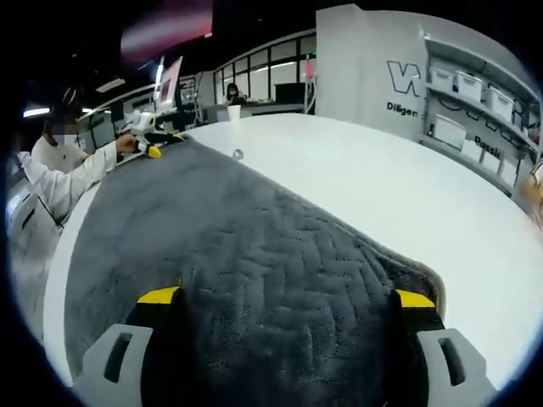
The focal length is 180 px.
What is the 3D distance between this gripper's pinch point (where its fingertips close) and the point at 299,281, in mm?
11

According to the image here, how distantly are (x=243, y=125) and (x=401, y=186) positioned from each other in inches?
26.00

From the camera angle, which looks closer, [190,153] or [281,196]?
[281,196]

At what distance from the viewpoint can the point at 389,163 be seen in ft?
1.09

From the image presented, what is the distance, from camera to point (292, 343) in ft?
0.27

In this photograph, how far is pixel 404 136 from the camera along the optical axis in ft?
5.97

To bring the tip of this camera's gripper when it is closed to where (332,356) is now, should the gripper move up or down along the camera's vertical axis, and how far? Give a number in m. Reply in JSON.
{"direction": "down", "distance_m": 0.026}

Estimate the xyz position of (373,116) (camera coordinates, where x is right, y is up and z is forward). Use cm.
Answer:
(130.2, 133.0, 202.3)

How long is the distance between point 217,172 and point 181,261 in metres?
0.18

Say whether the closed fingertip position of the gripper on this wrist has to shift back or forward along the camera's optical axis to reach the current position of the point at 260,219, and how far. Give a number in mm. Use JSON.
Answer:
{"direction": "forward", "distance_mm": 48}

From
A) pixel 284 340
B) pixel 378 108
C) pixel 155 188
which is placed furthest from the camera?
pixel 378 108

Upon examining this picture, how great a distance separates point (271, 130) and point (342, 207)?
1.557 ft

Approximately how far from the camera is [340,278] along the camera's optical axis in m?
0.12

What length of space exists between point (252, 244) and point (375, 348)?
0.404 ft

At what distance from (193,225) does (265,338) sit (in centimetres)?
13.2

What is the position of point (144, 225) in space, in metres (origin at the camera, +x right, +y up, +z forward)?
(-0.161, -0.017, 0.168)

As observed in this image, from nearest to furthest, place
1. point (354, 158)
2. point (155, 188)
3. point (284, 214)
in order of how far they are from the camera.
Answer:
1. point (284, 214)
2. point (155, 188)
3. point (354, 158)

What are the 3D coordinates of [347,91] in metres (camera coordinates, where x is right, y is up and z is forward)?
(0.964, 1.742, 2.048)

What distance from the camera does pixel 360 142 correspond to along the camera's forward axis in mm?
457

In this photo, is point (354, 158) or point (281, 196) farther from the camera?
point (354, 158)

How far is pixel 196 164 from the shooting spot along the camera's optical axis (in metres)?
0.32

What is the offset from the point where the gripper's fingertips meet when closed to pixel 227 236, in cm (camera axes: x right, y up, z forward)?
(-5.9, 3.3, 3.0)

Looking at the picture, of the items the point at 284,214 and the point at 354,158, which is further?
the point at 354,158

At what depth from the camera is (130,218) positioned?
0.588 ft

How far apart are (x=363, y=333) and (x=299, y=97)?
3.65 metres

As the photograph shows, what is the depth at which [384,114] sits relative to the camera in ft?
6.23

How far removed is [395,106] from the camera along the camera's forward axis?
1.71m
